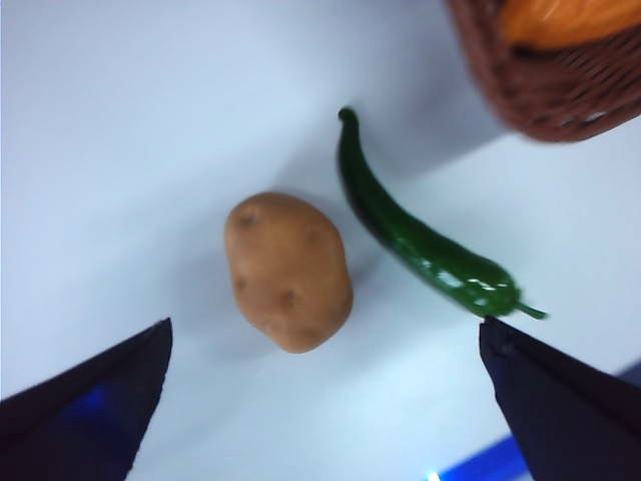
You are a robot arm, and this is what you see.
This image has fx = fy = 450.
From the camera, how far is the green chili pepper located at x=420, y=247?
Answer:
Around 25.4 cm
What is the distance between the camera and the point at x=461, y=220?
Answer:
Around 29.1 cm
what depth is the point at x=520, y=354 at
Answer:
Around 8.3 cm
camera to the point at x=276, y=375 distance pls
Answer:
Around 28.0 cm
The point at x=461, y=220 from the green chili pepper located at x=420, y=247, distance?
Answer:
Around 5.2 cm
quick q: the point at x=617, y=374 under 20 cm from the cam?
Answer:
Nope
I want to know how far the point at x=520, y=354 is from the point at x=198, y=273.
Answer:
Around 23.3 cm
